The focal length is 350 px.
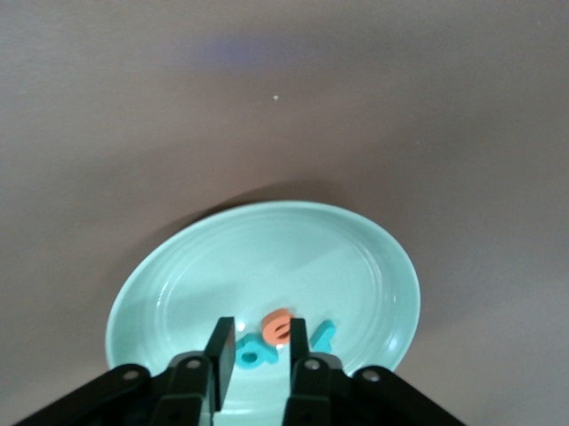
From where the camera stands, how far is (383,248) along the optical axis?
0.212m

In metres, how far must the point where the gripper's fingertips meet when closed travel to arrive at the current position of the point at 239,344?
0.086

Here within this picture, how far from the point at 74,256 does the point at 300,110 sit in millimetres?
155

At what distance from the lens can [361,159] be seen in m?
0.204

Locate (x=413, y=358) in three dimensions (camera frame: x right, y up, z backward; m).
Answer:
(0.109, -0.124, -0.294)

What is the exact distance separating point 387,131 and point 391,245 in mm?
67

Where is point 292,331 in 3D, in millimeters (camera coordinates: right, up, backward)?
(3, -49, -143)

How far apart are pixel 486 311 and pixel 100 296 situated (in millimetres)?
292

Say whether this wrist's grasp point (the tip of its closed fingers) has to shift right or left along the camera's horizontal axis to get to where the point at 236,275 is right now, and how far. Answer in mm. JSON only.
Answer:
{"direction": "left", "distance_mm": 21}

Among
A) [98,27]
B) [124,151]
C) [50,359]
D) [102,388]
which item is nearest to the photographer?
[102,388]

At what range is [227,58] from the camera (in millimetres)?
168

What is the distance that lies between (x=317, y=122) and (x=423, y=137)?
6.7 cm

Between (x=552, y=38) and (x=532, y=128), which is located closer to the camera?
(x=552, y=38)

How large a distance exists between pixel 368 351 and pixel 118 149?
0.218 meters

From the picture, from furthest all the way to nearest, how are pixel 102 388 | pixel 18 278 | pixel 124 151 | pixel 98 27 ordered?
pixel 18 278 → pixel 124 151 → pixel 98 27 → pixel 102 388

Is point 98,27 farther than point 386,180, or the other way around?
point 386,180

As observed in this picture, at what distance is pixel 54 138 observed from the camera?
0.170m

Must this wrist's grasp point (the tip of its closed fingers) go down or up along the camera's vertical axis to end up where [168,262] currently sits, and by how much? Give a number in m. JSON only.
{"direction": "up", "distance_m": 0.032}

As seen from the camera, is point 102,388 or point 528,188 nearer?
point 102,388

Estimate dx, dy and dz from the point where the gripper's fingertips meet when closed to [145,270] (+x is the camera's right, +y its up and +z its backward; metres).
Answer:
(-0.066, 0.029, -0.023)

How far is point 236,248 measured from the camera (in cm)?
21.0

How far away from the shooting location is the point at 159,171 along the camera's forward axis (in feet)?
0.612

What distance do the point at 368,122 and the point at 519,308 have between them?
22.2 centimetres

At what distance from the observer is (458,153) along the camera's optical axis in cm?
21.4

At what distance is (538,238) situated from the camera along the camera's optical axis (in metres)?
0.258

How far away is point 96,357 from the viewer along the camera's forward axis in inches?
9.23

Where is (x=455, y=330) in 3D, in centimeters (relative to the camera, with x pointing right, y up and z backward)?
(14.2, -9.8, -28.7)
